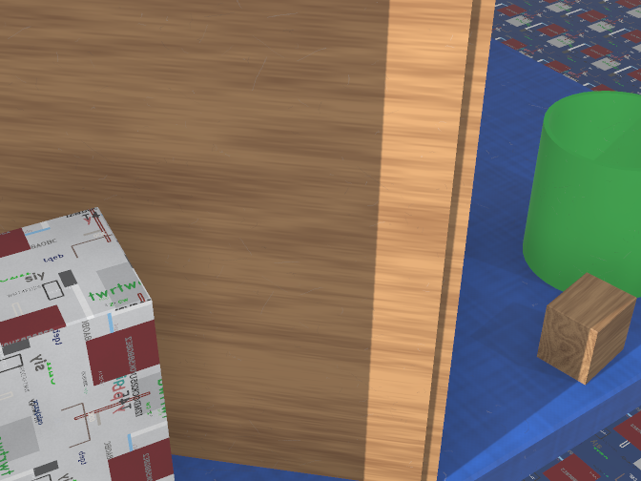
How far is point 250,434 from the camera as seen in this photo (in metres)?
0.482

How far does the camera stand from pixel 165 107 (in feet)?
1.234

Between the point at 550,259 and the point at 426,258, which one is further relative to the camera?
the point at 550,259

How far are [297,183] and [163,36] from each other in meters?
0.077

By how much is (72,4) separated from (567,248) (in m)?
0.343

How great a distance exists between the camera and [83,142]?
1.287ft

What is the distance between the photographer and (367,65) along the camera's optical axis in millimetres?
352

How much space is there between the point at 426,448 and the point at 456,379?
0.080 meters

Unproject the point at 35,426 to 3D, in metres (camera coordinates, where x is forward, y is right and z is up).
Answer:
(0.372, -0.108, -0.070)

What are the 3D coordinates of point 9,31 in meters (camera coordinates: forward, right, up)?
(0.367, -0.117, 0.078)

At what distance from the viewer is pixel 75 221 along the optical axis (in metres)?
0.401

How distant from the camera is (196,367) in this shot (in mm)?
460

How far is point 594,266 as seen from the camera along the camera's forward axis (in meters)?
0.586

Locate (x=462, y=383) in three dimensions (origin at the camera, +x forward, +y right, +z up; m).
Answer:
(0.544, 0.077, -0.078)

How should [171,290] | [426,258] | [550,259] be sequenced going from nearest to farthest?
[426,258] → [171,290] → [550,259]

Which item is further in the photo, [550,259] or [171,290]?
[550,259]

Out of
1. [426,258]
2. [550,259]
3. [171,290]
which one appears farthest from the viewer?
[550,259]

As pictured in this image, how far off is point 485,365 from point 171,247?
0.217 m

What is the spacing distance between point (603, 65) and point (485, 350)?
206.7 centimetres

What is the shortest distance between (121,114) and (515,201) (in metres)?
0.367

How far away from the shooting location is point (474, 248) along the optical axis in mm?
639

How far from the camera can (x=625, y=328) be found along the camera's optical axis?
552 millimetres
